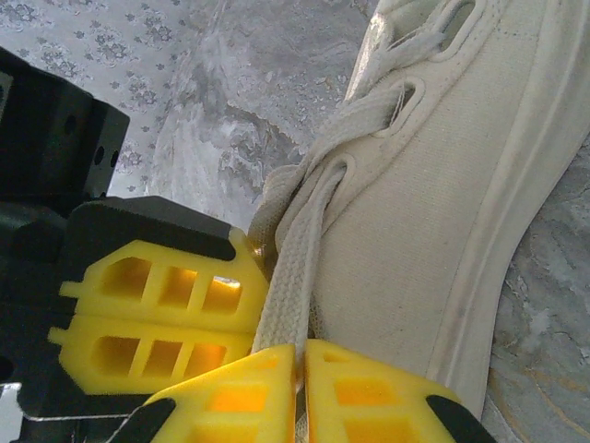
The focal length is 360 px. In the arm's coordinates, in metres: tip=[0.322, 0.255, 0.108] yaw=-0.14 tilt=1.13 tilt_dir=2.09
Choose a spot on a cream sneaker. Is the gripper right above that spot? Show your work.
Cream sneaker: pixel (398, 221)
Going straight down, the gripper lands at: (368, 357)
Error right in the image ≈ 0.017 m
Error up in the image ≈ 0.038 m
Image right, in the arm's axes = (cos(yaw), sin(yaw)) = (cos(-0.14), sin(-0.14)) = (0.990, -0.140)
Image up, in the arm's axes = (-sin(yaw), cos(yaw)) = (0.140, 0.990)
Move = error right * image right + error up * image up = 0.017 * (0.990, -0.140) + 0.038 * (0.140, 0.990) = (0.022, 0.035) m
New position = tip + move = (0.322, 0.255) + (0.022, 0.035) = (0.344, 0.290) m
Distance to move = sqrt(0.022^2 + 0.035^2) = 0.041 m
Lined up (within 0.02 m)? 0.041 >= 0.02, so no
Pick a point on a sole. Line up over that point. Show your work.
Sole: pixel (525, 179)
Going straight down, the gripper lands at: (368, 357)
Error right in the image ≈ 0.042 m
Error up in the image ≈ 0.052 m
Image right, in the arm's axes = (cos(yaw), sin(yaw)) = (cos(-0.14), sin(-0.14)) = (0.990, -0.140)
Image up, in the arm's axes = (-sin(yaw), cos(yaw)) = (0.140, 0.990)
Move = error right * image right + error up * image up = 0.042 * (0.990, -0.140) + 0.052 * (0.140, 0.990) = (0.049, 0.046) m
New position = tip + move = (0.322, 0.255) + (0.049, 0.046) = (0.371, 0.301) m
Distance to move = sqrt(0.049^2 + 0.046^2) = 0.067 m
Lined up before the move (within 0.02 m)? 0.067 >= 0.02, so no
